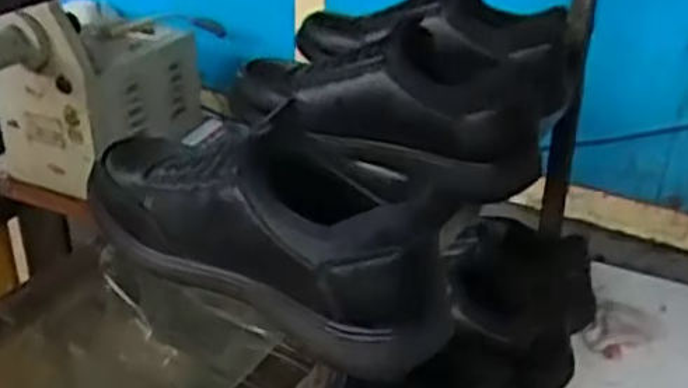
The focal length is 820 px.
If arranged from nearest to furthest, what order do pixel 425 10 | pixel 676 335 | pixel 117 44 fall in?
pixel 425 10 < pixel 676 335 < pixel 117 44

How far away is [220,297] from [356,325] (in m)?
0.11

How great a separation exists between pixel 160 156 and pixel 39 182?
0.93 meters

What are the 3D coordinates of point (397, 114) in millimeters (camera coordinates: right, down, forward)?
(41, -61, 625)

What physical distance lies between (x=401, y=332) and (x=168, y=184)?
0.570ft

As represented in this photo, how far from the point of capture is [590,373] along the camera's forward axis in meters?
1.02

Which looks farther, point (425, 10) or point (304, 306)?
point (425, 10)

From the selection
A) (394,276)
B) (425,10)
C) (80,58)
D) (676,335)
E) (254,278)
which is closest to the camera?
(394,276)

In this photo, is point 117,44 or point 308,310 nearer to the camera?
point 308,310

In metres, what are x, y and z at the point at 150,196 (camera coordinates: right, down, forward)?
(-0.121, 0.002, 0.506)

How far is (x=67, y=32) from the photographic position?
1.23 metres

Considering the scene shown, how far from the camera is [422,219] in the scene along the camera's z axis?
42.1 centimetres

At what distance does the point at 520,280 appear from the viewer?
2.909ft

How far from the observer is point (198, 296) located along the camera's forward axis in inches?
19.73

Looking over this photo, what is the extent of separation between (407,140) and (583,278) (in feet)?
1.28

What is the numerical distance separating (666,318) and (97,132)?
2.980ft

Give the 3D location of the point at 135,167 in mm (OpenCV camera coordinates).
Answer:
(-152, -19, 587)

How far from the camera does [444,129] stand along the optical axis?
1.982 feet

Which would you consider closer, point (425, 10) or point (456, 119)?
point (456, 119)

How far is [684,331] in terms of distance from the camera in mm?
1119

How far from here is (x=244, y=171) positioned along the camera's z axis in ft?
1.49

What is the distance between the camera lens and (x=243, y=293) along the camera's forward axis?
1.570ft

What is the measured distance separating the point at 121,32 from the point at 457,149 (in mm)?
1058
